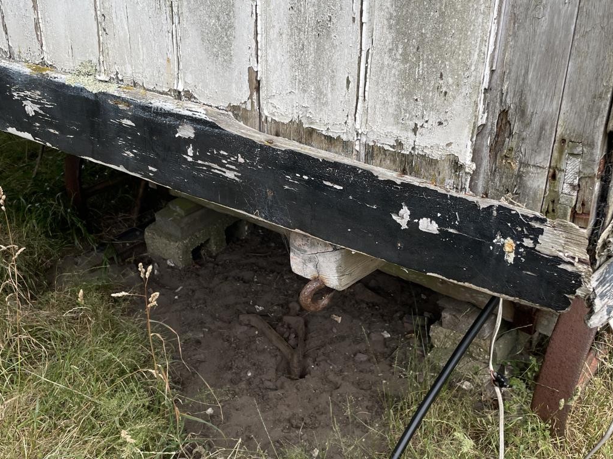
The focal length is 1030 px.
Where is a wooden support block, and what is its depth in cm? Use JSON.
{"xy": [328, 261], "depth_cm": 190.9}
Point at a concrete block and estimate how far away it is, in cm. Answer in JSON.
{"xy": [185, 231], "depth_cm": 281.3}
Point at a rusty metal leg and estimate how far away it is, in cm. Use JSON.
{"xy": [562, 368], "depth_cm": 215.2}
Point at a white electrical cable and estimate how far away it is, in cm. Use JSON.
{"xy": [499, 402], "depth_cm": 204.1}
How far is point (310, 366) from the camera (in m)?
2.504
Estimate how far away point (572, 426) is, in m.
2.221
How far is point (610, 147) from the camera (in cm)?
150.3
